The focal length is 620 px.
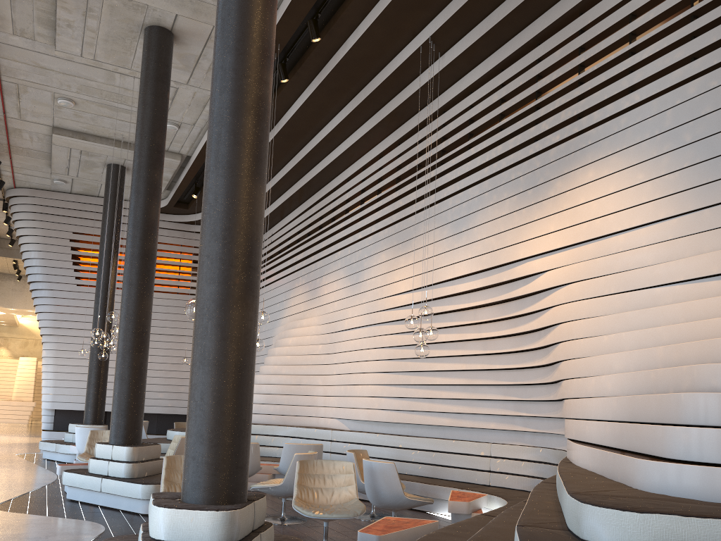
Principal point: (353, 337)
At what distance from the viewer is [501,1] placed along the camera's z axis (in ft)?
21.4

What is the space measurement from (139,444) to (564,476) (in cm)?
535

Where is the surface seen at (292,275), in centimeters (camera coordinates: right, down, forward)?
(-124, -126, 1265)

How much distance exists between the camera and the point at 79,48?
28.1 ft

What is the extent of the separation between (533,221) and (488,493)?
3.06 m

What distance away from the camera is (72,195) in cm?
1511

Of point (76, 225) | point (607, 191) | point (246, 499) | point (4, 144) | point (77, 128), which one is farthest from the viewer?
point (76, 225)

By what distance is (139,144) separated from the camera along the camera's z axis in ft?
25.5

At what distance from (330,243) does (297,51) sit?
3.39 metres

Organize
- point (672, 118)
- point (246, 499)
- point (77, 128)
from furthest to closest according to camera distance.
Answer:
1. point (77, 128)
2. point (672, 118)
3. point (246, 499)

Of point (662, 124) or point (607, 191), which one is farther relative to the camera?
point (607, 191)

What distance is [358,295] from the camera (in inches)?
387

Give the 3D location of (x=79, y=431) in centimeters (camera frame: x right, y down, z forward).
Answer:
(-450, 154, 1023)

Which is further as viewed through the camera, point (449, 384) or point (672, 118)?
point (449, 384)

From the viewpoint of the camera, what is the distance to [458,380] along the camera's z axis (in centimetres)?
794

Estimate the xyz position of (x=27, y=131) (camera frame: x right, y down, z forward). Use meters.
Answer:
(-6.11, -3.87, 11.65)

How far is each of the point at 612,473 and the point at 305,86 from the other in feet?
24.3

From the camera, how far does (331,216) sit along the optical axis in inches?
445

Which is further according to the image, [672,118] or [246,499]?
[672,118]

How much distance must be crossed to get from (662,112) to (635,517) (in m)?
3.88

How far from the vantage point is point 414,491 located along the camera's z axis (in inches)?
310

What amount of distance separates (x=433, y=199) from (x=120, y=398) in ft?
15.2

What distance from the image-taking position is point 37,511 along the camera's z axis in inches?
266
